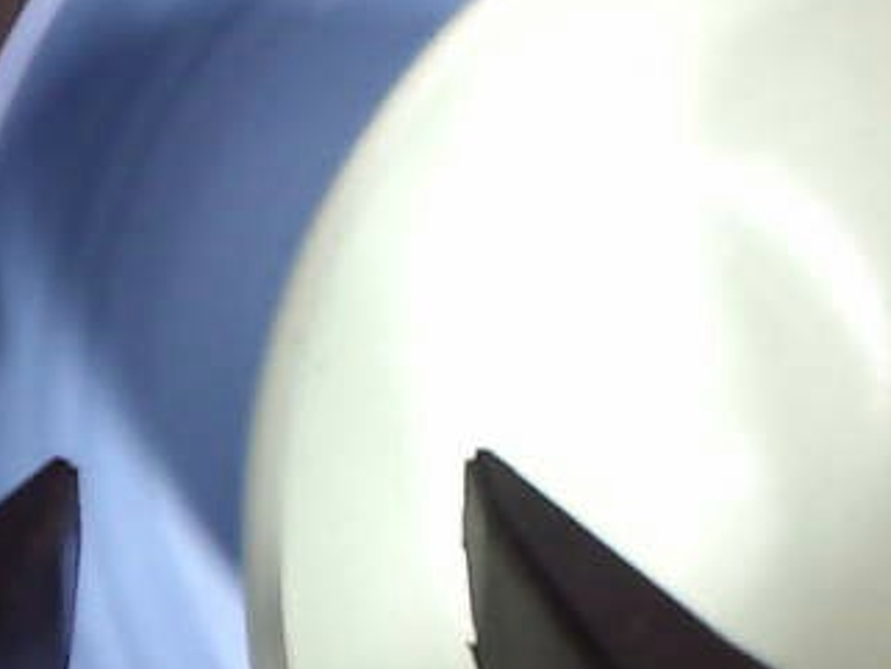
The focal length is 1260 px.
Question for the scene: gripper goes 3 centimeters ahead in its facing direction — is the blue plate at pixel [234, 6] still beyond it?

Yes

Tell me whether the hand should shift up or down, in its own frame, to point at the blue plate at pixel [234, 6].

Up

